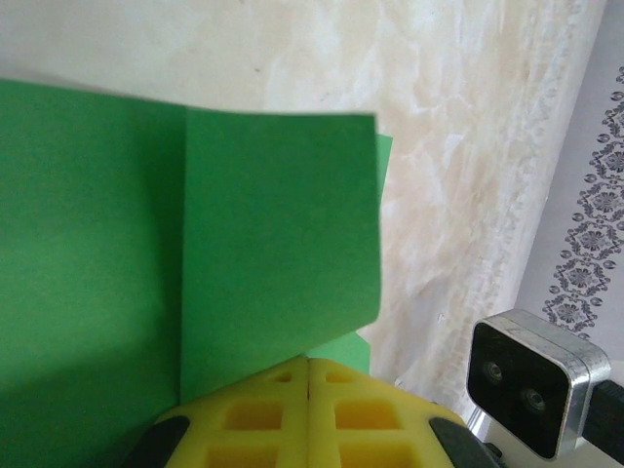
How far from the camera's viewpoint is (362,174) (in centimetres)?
6.3

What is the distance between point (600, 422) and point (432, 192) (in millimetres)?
98

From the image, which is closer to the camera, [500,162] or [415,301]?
[415,301]

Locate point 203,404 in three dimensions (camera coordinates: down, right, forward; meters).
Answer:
(0.029, -0.018, 0.067)

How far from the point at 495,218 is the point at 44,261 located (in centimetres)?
27.6

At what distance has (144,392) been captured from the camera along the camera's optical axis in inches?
2.38

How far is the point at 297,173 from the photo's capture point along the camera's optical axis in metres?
0.060

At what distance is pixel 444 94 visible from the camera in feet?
0.425

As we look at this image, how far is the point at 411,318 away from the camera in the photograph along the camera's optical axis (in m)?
0.168

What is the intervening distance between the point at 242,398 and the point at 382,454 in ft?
0.088

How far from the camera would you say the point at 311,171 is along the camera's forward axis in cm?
6.1

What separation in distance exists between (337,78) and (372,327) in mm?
85

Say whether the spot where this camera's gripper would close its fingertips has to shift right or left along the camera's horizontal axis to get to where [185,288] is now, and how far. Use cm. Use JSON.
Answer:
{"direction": "left", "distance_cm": 2.0}

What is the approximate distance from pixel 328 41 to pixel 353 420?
0.239ft

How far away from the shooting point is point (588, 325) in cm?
58.4

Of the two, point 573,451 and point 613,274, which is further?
point 613,274

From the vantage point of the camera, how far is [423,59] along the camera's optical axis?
4.33 inches

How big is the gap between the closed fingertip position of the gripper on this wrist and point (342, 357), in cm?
1.1

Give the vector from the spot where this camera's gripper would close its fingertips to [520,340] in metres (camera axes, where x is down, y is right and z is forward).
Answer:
(0.004, 0.079, 0.047)

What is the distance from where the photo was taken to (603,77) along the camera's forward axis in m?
0.546

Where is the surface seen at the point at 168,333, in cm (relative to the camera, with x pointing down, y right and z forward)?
(1.6, -2.2, 6.1)

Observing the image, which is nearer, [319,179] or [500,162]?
[319,179]

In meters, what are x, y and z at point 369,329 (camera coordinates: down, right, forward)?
(0.031, 0.022, 0.131)

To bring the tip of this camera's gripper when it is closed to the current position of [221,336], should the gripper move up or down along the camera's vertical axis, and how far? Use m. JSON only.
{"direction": "up", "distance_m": 0.017}

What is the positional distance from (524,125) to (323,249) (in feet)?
0.835

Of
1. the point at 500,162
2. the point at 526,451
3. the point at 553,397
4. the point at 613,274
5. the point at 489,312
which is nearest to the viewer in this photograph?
the point at 553,397

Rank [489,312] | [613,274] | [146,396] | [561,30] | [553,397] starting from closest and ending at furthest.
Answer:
[146,396], [553,397], [561,30], [489,312], [613,274]
